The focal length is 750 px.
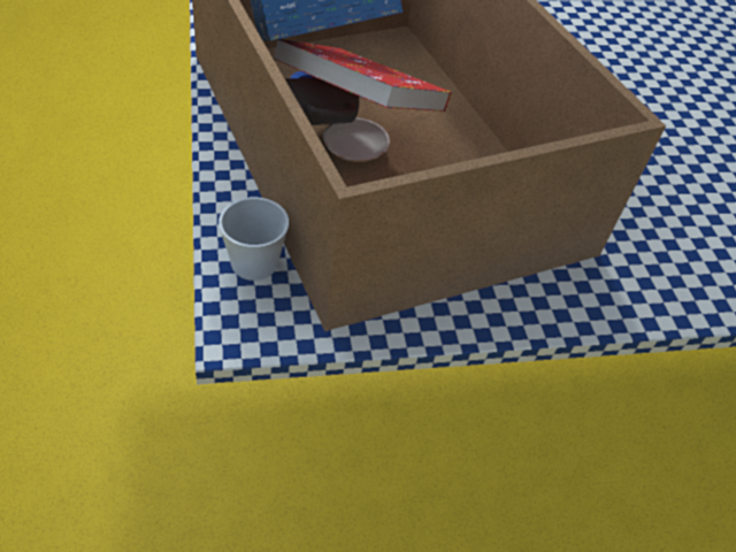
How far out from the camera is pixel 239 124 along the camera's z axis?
1060mm

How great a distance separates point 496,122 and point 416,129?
0.122 metres

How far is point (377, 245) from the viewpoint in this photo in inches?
32.14

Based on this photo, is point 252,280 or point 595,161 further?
point 252,280

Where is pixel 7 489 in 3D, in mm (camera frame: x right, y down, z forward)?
(-709, 420, 1438)

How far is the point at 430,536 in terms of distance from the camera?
1.478m

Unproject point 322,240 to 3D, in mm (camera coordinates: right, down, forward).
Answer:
(-50, -39, 821)

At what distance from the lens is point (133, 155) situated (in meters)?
2.098

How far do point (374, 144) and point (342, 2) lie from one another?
0.214 meters

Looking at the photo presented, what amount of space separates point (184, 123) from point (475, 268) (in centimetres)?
151.8

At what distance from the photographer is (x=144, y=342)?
169.6 cm

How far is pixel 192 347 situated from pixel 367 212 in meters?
1.041

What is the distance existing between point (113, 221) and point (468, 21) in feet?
3.758

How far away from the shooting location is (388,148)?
44.51 inches

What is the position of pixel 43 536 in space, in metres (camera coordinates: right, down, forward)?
(-0.615, 0.493, 1.388)

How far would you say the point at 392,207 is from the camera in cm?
77.9

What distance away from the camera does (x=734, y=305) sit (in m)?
1.001

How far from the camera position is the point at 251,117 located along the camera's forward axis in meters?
0.988

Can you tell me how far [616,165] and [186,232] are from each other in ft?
4.231
